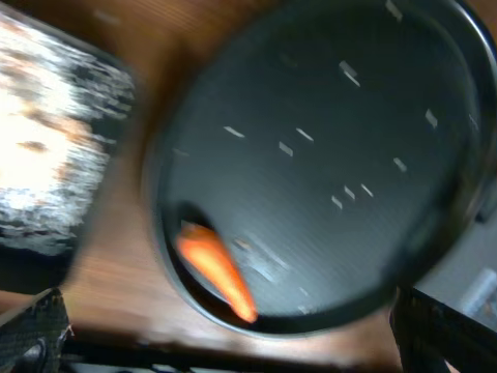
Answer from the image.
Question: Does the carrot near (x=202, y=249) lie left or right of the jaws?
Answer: left

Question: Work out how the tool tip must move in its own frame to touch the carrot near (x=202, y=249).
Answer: left: 0.025 m, down: 0.107 m and forward: 0.171 m

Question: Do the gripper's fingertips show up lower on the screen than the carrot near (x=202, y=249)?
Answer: yep

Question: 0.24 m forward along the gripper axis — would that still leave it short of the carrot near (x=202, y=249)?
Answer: nope

